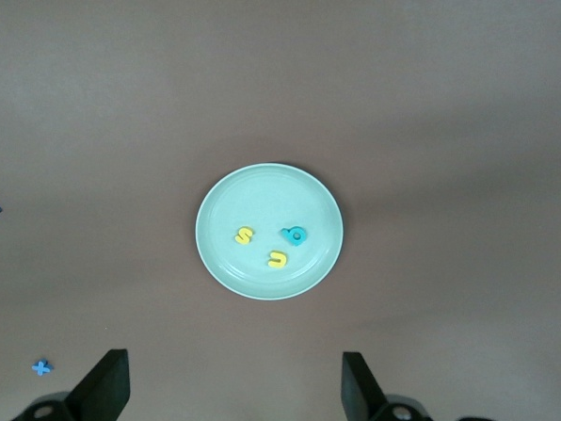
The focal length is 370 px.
The side-to-side move that centers the gripper on the blue plate at pixel (270, 200) is 2.4 centimeters right.
Going by the hand-eye camera, the hand must shift toward the blue plate at pixel (270, 200) up.
Depth-wise, along the approach, the blue plate at pixel (270, 200) lies in front of the fingers by 34.2 centimeters.
